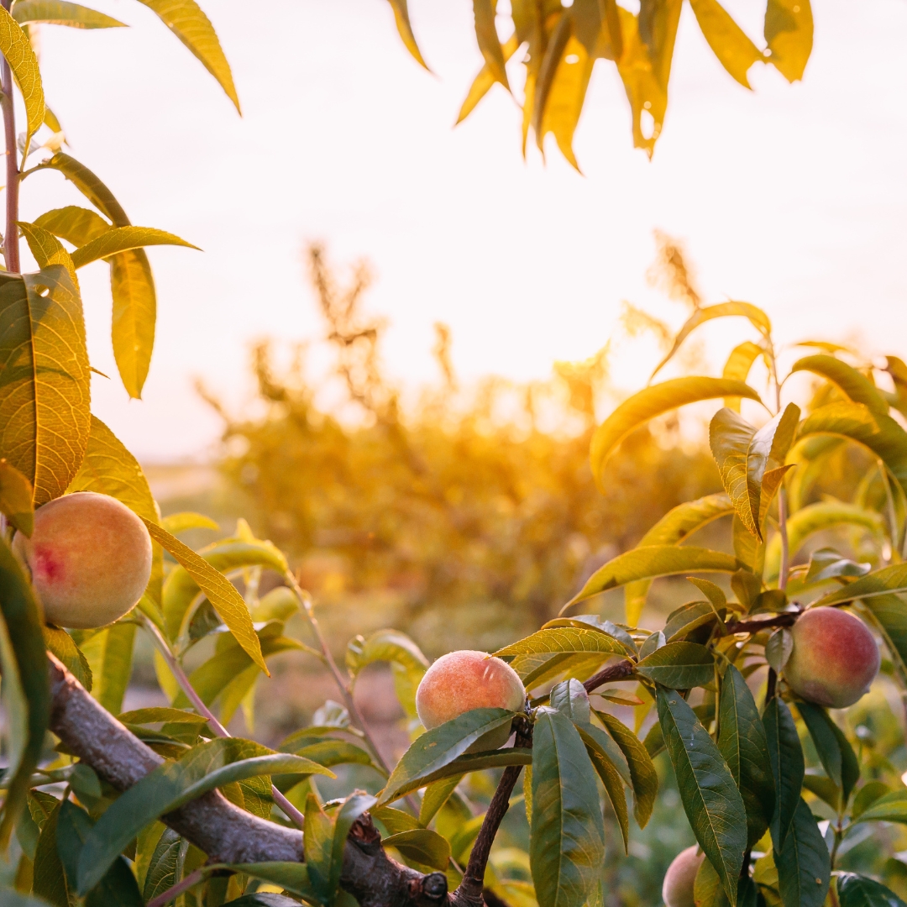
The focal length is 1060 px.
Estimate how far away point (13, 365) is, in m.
0.430
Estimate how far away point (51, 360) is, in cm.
43.6
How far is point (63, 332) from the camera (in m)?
0.436
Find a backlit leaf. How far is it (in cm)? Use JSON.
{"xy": [36, 376], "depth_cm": 43.5}
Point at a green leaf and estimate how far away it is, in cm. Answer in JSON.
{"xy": [17, 651], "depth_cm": 36.7}
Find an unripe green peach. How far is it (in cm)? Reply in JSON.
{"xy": [86, 558], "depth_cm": 46.1}
